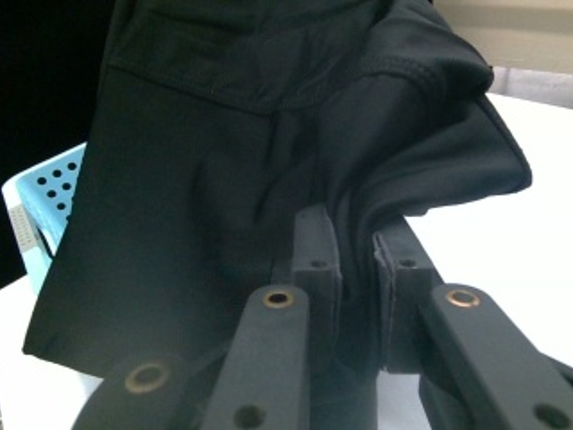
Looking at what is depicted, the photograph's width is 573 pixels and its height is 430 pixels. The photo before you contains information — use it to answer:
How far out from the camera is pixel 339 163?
117 millimetres

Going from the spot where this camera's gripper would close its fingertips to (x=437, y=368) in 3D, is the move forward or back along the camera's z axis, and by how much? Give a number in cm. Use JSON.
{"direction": "back", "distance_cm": 4.3}

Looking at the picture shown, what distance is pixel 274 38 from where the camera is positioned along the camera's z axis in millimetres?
181

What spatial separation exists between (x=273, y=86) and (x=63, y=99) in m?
1.12

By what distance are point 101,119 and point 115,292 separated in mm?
83

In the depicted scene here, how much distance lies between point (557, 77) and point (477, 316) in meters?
2.07

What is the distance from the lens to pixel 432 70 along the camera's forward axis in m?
0.10

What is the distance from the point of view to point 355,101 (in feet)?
0.40

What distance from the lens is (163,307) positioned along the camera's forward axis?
7.07 inches

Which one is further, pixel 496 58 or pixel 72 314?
pixel 496 58

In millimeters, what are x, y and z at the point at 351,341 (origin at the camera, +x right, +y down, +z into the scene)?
(16, 31, 95)

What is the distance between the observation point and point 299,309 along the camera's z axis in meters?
0.07

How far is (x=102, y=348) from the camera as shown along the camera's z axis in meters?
0.18

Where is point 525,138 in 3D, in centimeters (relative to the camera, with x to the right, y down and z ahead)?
(24.0, -7.6, 37.4)

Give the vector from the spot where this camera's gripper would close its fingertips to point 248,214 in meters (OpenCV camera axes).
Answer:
(-0.033, -0.007, 0.065)

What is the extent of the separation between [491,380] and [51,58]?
1.24 meters

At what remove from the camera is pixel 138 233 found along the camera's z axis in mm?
186

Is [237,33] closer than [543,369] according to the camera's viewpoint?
No

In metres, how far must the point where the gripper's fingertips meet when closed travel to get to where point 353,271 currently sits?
0.02

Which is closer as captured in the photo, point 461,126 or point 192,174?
point 461,126

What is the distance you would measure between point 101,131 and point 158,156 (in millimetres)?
31

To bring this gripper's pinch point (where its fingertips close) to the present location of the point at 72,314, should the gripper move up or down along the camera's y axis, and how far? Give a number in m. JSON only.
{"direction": "down", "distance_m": 0.039}

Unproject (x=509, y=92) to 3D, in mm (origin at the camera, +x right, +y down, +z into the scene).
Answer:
(1041, -573, 1744)

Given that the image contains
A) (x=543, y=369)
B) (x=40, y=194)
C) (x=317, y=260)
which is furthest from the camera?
(x=40, y=194)

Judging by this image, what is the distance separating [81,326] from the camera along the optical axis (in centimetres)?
18.4

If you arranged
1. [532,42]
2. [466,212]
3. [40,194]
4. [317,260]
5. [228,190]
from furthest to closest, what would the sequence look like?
[532,42] > [40,194] > [466,212] > [228,190] > [317,260]

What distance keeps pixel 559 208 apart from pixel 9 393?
0.45 m
